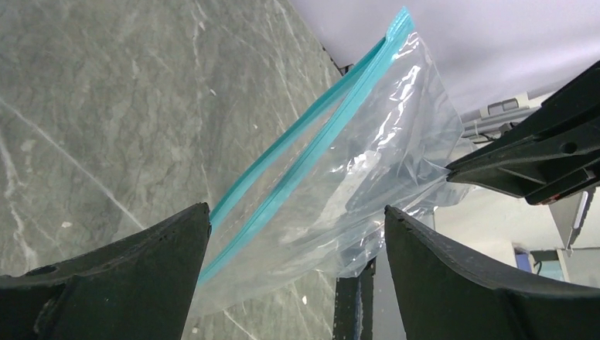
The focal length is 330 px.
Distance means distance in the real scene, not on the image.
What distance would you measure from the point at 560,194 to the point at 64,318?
32.2cm

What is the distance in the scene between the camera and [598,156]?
0.743 feet

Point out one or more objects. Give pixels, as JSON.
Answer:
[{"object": "zipper", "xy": [322, 132]}]

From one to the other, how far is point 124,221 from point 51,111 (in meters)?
0.088

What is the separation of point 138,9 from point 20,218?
0.198 meters

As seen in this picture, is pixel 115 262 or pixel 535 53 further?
pixel 535 53

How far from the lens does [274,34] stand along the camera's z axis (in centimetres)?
47.9

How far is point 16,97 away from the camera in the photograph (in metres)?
0.212

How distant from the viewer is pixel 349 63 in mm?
702

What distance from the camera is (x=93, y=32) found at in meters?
0.262

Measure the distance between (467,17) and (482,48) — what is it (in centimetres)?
8.4

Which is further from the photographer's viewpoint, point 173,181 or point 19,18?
point 173,181

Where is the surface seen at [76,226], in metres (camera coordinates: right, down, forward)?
(-0.149, 0.038, 0.223)

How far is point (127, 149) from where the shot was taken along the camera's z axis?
26.4cm

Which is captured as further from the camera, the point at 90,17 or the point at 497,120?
the point at 497,120

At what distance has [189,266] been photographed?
12.8 centimetres

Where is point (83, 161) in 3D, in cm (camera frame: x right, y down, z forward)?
(-15.1, -0.6, 23.6)

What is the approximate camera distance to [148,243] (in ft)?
0.324
